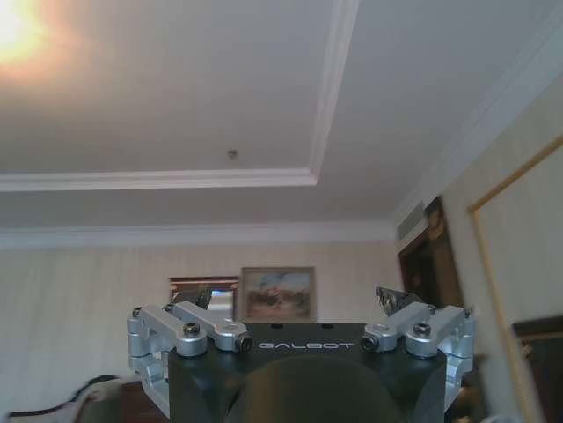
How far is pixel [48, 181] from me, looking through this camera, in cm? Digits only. 309.6
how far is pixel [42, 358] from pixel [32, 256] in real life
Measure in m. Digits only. 1.156
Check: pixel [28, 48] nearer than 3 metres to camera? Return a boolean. true
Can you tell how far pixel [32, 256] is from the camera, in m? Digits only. 3.907
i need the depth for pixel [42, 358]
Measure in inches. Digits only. 137.0
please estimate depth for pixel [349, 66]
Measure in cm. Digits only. 189.7
